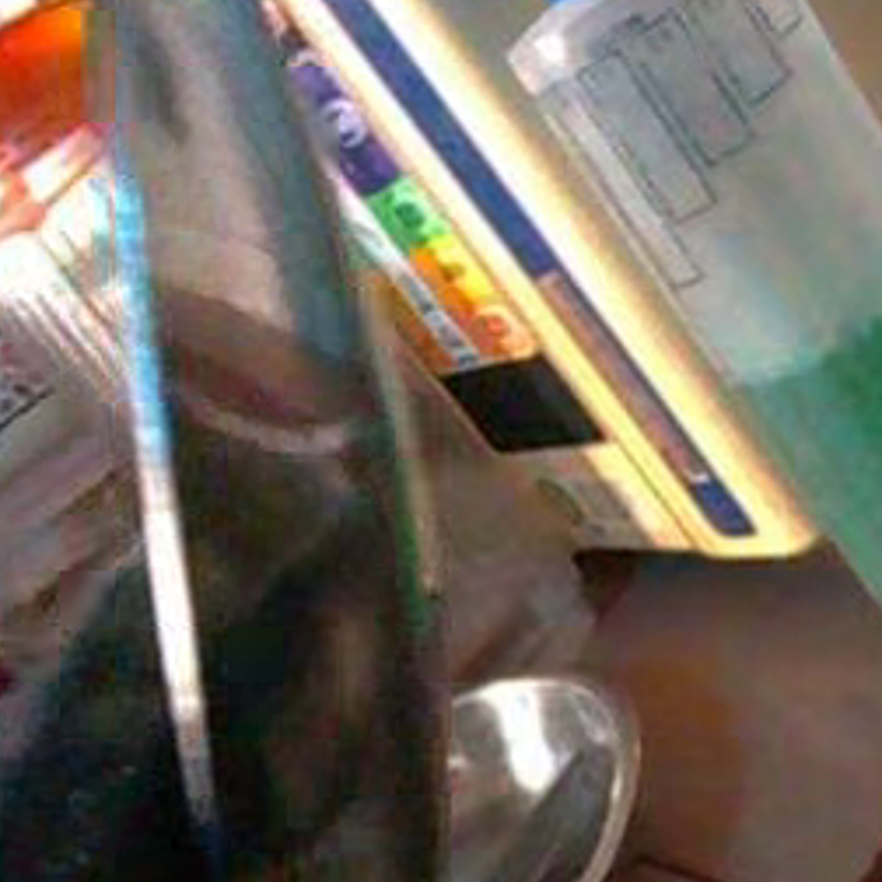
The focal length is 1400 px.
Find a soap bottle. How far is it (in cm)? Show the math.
Position in the image: (684, 71)
Edges: (645, 262), (870, 113)
Apparent span = √((870 − 645)² + (262 − 113)²) = 270 px
Real span ≈ 5.8 cm
Distance = focal length × real span / apparent span = 1400 × 5.8 / 270 = 30.1 cm
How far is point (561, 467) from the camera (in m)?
0.432
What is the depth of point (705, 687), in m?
0.394
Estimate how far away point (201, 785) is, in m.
0.066
